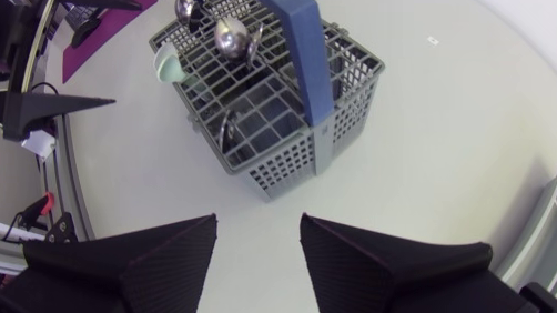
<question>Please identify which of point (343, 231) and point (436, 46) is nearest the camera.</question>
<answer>Point (343, 231) is in front.</answer>
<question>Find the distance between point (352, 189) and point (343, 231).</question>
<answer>Around 18.9 cm, point to point.</answer>
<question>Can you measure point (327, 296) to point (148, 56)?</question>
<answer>Best guess: 50.5 cm.</answer>
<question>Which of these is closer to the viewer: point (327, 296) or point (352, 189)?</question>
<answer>Point (327, 296) is nearer the lens.</answer>
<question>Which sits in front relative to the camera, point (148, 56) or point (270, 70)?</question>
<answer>Point (270, 70) is closest.</answer>
